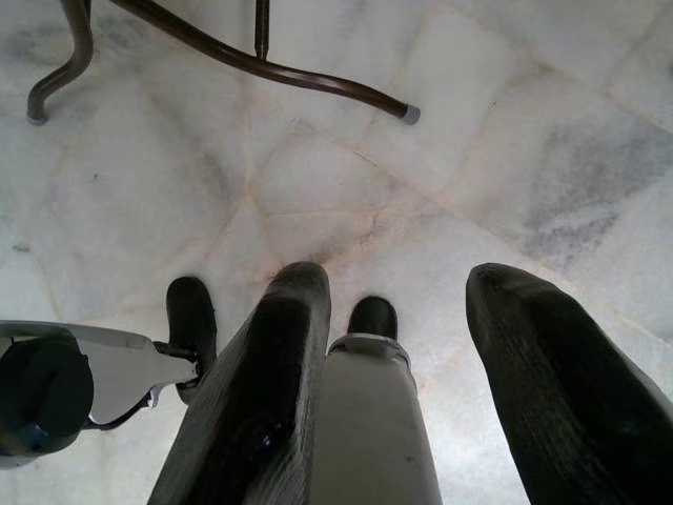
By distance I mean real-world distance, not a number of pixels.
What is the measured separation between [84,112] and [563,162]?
778mm

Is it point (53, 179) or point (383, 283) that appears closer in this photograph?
point (383, 283)

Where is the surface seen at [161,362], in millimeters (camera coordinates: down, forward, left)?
(138, 522, 218)

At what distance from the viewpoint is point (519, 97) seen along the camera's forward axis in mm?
628

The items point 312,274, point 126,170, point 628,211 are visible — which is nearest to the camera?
point 312,274

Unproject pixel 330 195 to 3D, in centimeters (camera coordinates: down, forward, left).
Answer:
(-8.5, 65.1, 1.1)

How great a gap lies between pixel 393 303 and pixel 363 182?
0.616 ft

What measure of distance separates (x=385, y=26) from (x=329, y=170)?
243mm

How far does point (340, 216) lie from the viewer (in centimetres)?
64.7

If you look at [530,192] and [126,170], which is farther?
[126,170]

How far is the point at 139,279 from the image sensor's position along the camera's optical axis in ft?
2.261

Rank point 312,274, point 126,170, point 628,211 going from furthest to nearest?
point 126,170, point 628,211, point 312,274

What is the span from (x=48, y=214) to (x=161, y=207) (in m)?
0.209

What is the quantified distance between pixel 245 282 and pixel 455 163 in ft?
1.208

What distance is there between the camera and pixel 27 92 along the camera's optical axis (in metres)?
0.739

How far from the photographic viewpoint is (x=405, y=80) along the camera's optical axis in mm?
648

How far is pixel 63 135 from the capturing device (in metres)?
0.725

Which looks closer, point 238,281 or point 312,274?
point 312,274

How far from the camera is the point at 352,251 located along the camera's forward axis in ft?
2.106

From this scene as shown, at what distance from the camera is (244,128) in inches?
26.63

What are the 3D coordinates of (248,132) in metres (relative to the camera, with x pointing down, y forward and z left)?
(-0.189, 0.675, 0.142)

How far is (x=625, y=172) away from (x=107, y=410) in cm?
71.5

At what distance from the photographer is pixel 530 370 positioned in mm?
67
